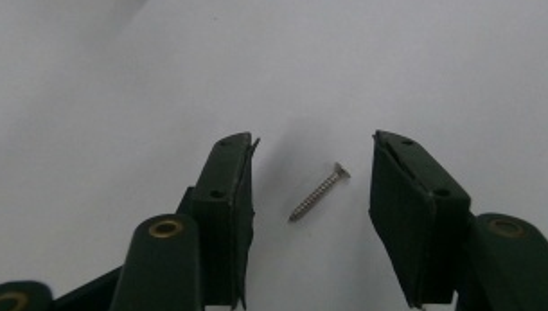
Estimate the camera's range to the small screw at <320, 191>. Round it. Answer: 13 cm
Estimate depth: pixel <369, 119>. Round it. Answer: 13 cm
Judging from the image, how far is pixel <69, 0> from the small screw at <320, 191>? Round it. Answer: 11 cm
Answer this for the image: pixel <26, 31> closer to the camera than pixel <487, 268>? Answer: no
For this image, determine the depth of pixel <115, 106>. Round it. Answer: 13 cm
